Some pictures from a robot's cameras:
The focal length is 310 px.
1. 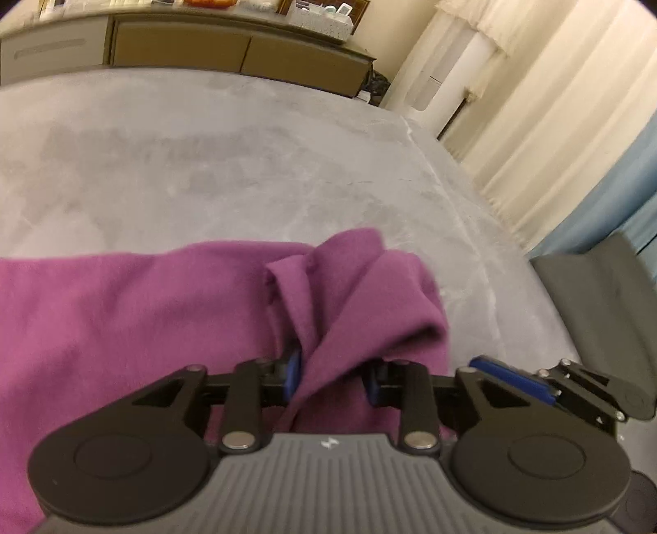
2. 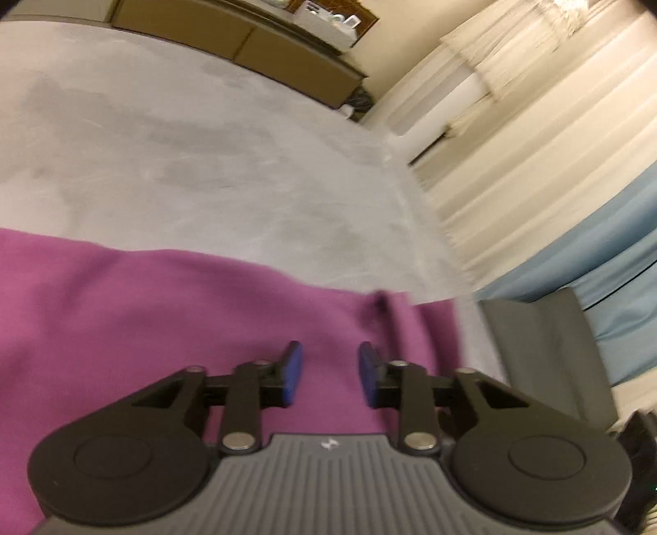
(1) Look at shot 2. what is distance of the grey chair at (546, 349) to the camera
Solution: The depth is 0.834 m.
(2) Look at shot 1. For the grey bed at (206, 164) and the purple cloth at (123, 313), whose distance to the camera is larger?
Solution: Farther: the grey bed
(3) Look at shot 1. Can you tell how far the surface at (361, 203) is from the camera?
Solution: About 0.260 m.
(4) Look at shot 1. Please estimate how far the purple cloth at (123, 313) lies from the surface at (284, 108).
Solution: Best guess: 0.292 m.
